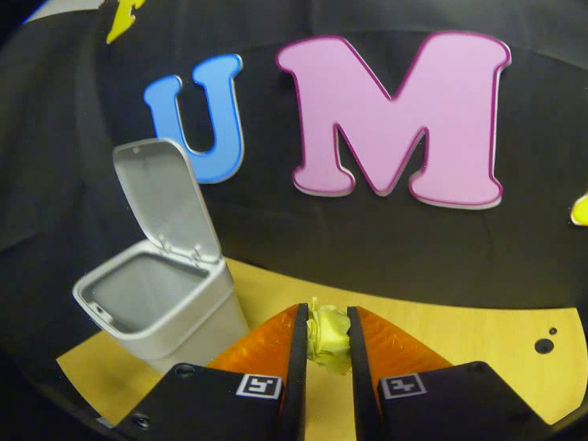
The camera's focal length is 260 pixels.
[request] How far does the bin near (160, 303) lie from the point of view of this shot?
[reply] 43.9 cm
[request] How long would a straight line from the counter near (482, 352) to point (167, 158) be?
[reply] 64.9 cm
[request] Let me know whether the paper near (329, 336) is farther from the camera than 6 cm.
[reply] yes
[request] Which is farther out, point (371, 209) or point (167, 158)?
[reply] point (371, 209)
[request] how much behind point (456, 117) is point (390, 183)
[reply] 10.9 cm
